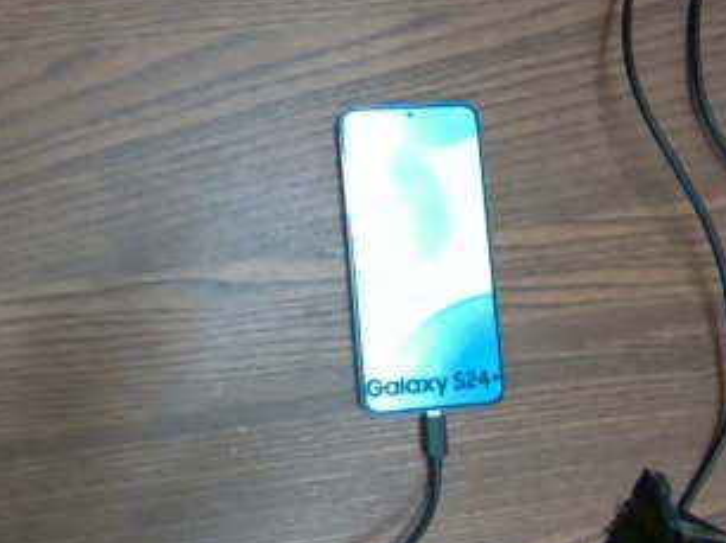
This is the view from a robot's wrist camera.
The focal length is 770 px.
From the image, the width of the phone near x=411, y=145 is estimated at 75 millimeters.
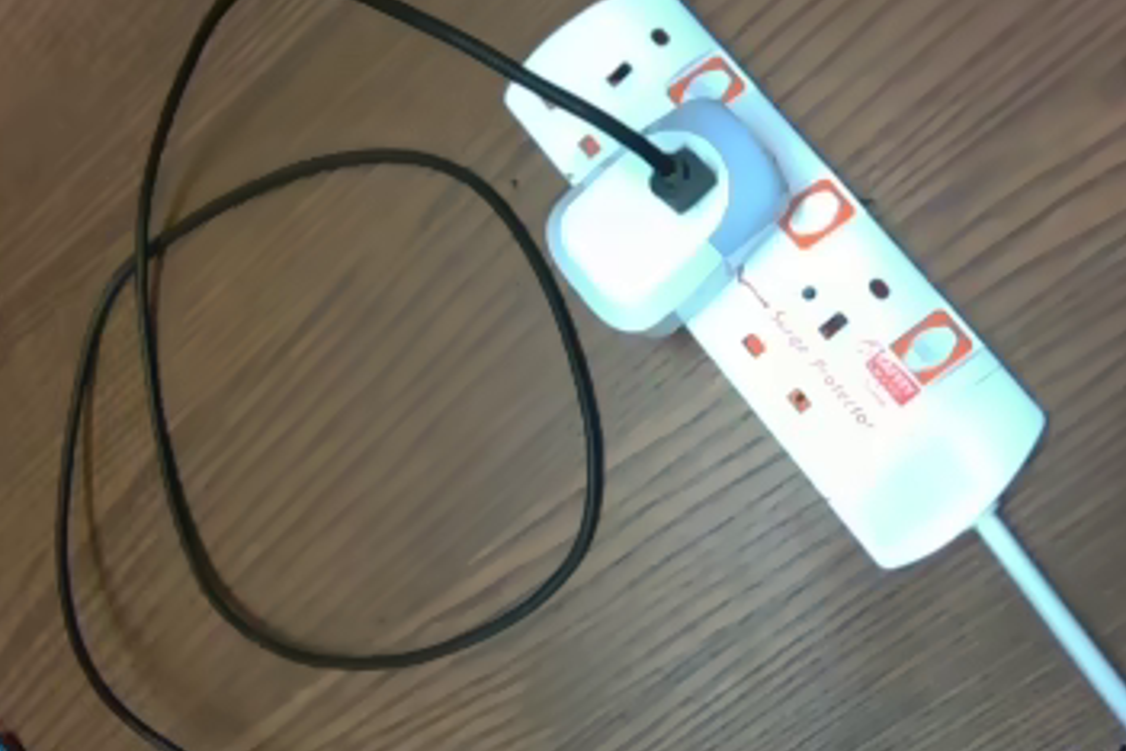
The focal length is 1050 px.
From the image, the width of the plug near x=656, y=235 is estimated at 66 millimeters.
